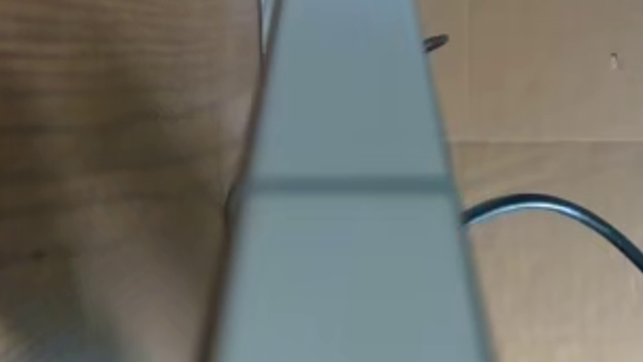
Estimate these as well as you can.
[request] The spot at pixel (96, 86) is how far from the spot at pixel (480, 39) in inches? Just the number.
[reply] 28.6
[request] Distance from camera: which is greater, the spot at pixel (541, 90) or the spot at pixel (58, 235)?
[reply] spot at pixel (541, 90)
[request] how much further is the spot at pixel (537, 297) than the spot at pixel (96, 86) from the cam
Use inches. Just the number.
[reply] 26.6
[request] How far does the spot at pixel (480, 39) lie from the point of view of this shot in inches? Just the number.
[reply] 37.6
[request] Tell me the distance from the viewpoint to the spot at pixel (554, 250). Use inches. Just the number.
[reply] 38.5
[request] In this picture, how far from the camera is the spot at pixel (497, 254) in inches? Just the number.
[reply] 39.3
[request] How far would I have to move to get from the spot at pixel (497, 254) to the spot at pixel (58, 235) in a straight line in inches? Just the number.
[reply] 31.7
